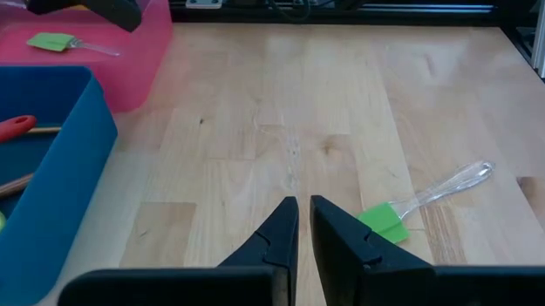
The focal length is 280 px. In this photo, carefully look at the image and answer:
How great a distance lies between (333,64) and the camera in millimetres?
341

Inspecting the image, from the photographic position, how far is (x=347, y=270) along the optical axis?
6.5 centimetres

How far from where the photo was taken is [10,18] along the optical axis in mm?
396

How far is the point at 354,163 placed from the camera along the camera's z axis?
257mm

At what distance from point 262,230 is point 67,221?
203 millimetres

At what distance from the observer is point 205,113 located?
29.7 centimetres

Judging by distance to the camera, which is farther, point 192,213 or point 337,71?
point 337,71

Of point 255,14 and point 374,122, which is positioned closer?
point 374,122

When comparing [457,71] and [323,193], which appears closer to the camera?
[323,193]

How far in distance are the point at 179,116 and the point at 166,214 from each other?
11.0 centimetres

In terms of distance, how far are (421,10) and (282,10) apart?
0.617 feet

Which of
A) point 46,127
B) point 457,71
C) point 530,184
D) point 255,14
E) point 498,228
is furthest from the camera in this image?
point 255,14

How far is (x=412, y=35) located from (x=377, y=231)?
11.47 inches

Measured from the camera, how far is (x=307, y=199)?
0.237m

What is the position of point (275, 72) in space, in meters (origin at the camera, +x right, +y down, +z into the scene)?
(0.003, -0.094, 0.334)

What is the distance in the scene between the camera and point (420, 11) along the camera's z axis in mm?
380

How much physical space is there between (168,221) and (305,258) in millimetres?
112

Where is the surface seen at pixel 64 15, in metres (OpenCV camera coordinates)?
(-0.291, -0.192, 0.395)

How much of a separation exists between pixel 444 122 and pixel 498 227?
4.41 inches

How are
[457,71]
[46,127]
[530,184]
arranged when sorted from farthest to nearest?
[457,71], [46,127], [530,184]

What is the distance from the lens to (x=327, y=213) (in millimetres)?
87

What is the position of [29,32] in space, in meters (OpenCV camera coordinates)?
(-0.334, -0.165, 0.389)

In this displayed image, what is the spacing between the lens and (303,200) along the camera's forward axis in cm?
23.7
